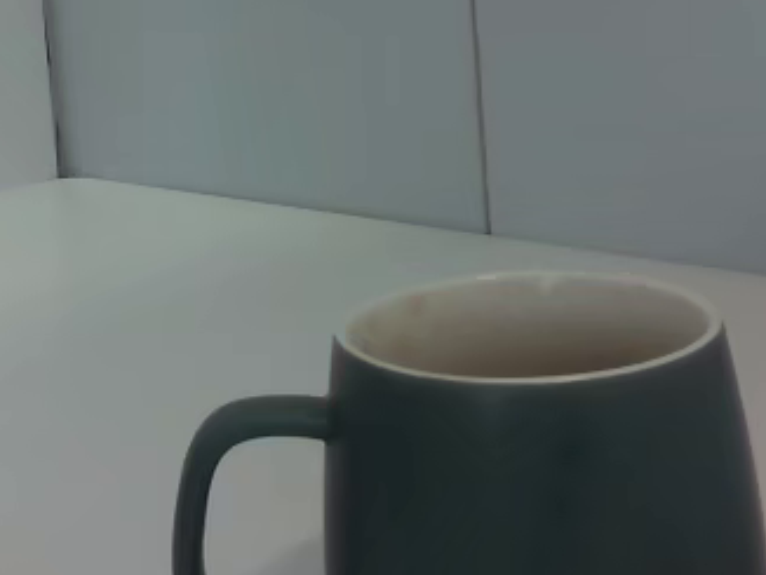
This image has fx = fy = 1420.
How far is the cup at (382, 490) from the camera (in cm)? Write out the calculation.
Real span: about 11.8 cm
Endpoints: (179, 490), (757, 490)
Span in the image = 757 - 179 = 578 px
Distance = focal length * real span / span in the image = 1420 * 11.8 / 578 = 29.0 cm
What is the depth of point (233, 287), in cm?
68.3
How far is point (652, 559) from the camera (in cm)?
27.1
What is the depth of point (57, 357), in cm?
60.2
